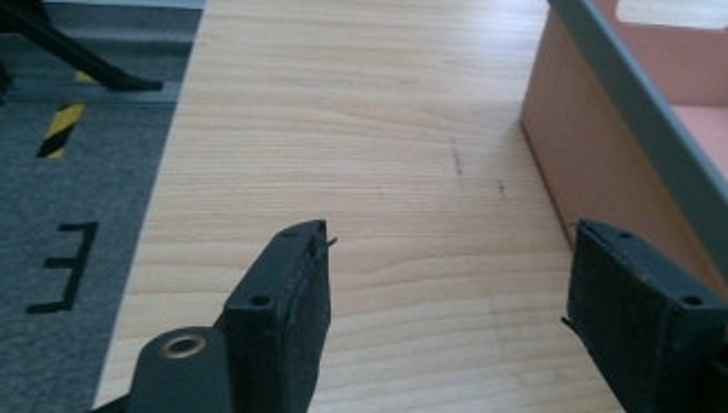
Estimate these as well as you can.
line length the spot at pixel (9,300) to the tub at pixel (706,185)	98.5 cm
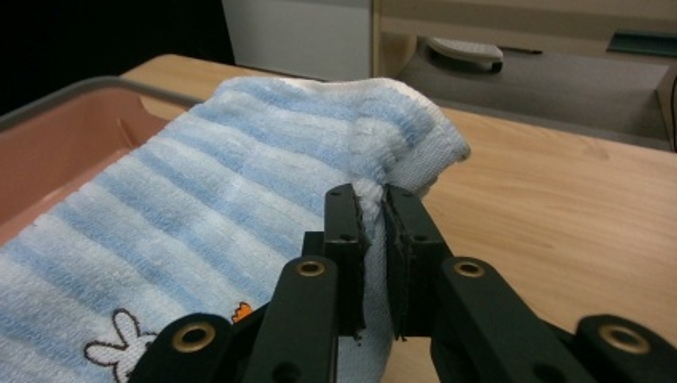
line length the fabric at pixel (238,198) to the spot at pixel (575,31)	134.2 cm
